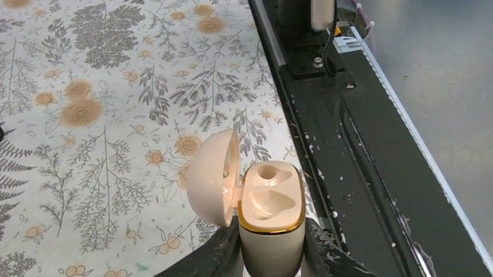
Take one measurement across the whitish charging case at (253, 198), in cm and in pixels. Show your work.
Real span: about 4.9 cm
Edges: (203, 142), (301, 253)
Span in pixels = sqrt((301 - 203)^2 + (253 - 142)^2) = 148 px
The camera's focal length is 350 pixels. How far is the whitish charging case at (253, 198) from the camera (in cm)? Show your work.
Depth = focal length * real span / span in pixels = 350 * 4.9 / 148 = 11.6 cm
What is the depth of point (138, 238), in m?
0.33
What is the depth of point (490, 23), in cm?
51.8
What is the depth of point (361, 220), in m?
0.34
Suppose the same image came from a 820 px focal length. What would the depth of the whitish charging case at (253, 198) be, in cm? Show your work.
Depth = focal length * real span / span in pixels = 820 * 4.9 / 148 = 27.1 cm
